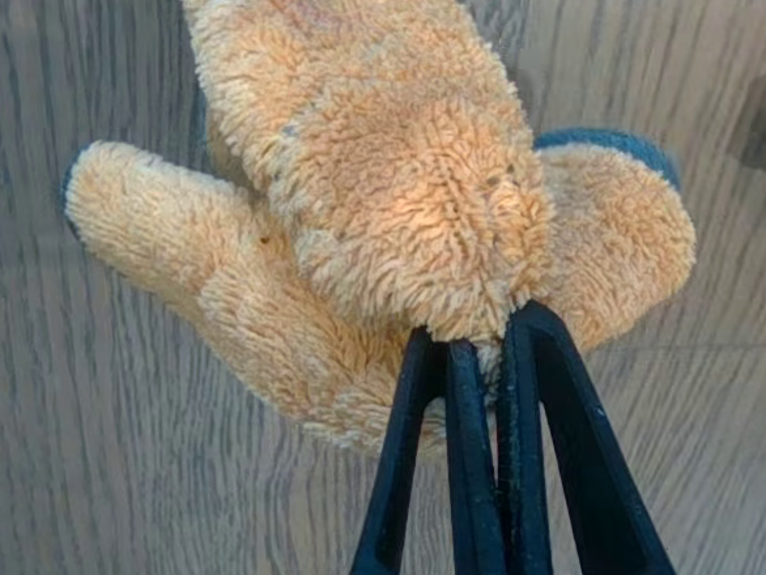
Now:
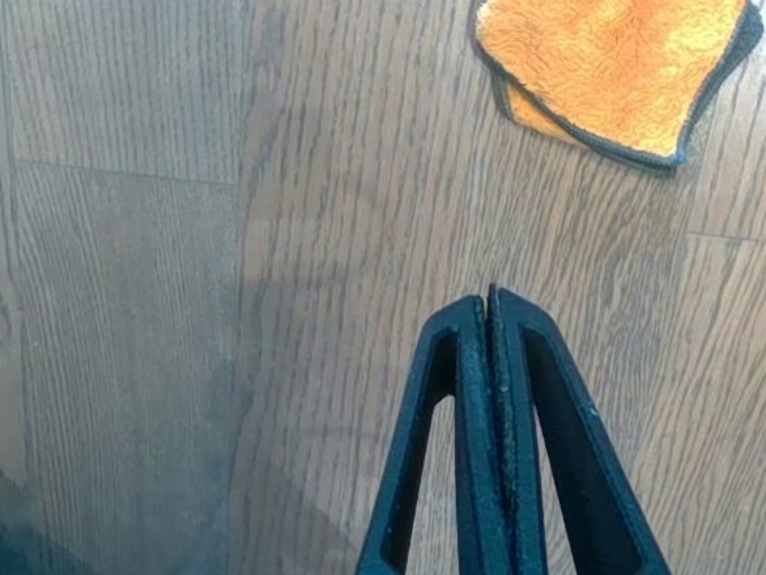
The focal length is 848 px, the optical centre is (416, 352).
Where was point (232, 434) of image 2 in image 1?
out of view
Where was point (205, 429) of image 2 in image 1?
out of view
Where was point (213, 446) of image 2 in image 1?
out of view
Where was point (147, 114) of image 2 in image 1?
out of view
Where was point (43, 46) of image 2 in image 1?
out of view
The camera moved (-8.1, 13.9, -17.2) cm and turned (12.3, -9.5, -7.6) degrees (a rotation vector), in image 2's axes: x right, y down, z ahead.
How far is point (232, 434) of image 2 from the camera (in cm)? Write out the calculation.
Match in image 1: out of view, so can't triangulate
Depth ≈ 51.8 cm
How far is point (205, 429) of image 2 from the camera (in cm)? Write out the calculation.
Match in image 1: out of view, so can't triangulate
Depth ≈ 51.8 cm
